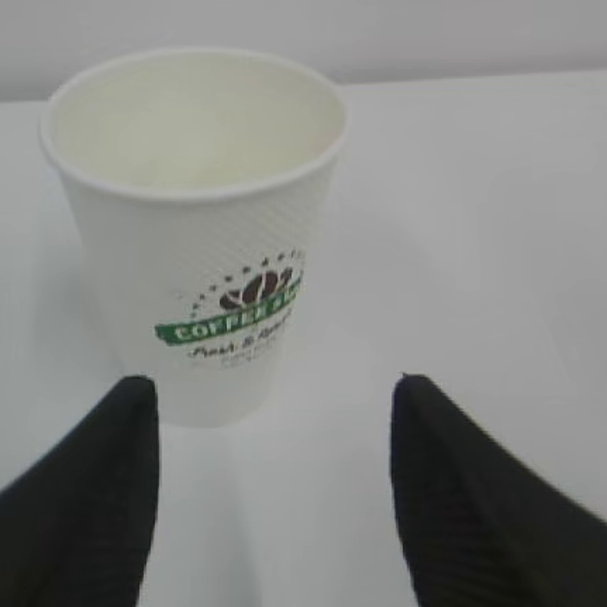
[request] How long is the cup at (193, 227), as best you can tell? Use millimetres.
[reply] 114
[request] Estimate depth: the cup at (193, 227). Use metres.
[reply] 0.181
